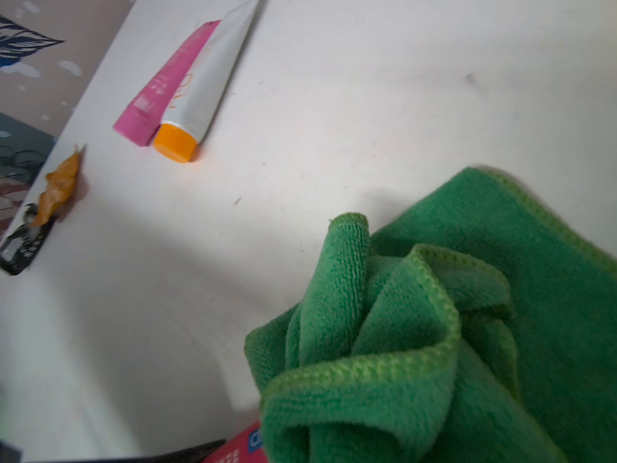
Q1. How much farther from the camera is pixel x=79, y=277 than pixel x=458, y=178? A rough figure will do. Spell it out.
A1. One hundred seventy-seven millimetres.

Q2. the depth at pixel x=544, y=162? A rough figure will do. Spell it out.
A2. Eighty-six millimetres.

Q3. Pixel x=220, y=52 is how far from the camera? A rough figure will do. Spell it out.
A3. Two hundred seventeen millimetres.

